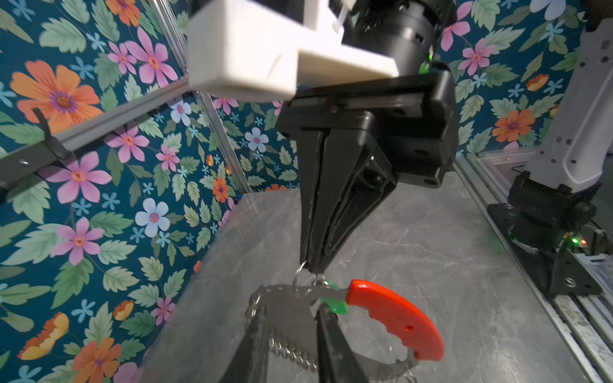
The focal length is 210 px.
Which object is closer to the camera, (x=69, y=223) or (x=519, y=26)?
(x=69, y=223)

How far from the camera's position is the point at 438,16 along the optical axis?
0.121 meters

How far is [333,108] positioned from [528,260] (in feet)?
1.662

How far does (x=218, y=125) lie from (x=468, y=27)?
726 mm

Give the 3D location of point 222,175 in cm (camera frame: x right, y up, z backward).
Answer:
(-26.2, 6.4, -78.7)

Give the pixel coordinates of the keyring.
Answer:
(301,283)

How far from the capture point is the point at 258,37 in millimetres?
62

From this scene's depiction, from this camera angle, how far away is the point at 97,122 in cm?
40.4

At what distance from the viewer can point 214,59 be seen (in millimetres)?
60

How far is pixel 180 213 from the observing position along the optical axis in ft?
1.986

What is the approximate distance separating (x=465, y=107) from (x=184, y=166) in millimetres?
805

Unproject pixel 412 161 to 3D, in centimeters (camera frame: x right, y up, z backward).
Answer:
(7.1, 1.8, -12.9)

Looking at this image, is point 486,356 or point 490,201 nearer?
point 486,356

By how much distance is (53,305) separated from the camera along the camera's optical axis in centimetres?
35.3

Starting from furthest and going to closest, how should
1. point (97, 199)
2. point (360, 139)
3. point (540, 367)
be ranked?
point (97, 199) > point (540, 367) > point (360, 139)

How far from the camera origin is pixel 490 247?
0.431m

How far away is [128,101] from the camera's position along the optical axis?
49.3cm

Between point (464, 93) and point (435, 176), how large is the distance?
624mm
